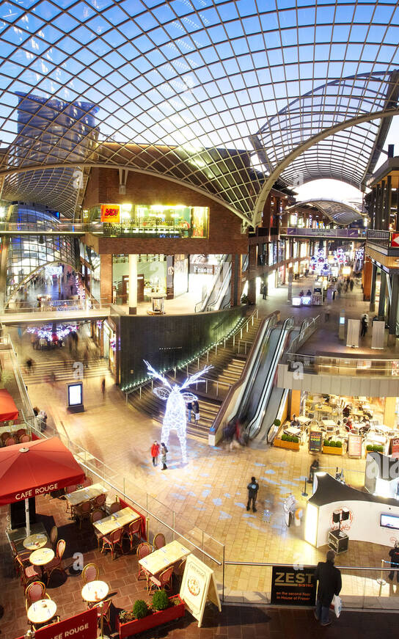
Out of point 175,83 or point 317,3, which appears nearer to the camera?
point 317,3

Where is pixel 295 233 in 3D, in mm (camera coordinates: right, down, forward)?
(14300, -12826, 69719)

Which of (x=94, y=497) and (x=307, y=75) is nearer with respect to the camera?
(x=94, y=497)

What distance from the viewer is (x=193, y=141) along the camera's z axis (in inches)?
1789

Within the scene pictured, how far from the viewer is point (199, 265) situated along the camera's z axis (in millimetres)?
72236

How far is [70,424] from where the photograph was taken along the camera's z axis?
1136 inches

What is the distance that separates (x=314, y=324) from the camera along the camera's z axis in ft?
121

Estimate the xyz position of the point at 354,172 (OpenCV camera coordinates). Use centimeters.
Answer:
(2537, -2410, 7681)

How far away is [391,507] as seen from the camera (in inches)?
663

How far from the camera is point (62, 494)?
17.2 metres

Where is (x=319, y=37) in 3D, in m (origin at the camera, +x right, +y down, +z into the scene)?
(8.28, -19.53, 32.21)

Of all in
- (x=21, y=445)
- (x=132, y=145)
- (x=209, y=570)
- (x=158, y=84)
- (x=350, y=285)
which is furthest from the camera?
(x=350, y=285)

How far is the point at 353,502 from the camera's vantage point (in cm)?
1730

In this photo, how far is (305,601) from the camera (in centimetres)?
1163

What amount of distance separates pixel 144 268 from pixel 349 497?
163 feet

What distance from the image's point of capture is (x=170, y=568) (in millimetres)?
12348

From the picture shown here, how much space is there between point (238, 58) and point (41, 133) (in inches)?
665

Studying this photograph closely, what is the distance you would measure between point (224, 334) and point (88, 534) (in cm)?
2716

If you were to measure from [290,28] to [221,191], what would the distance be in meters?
19.8

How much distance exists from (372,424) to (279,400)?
582 centimetres

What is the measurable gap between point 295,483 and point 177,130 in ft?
109

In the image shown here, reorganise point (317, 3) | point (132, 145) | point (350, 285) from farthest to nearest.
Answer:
point (350, 285) → point (132, 145) → point (317, 3)

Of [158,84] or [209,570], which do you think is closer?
[209,570]
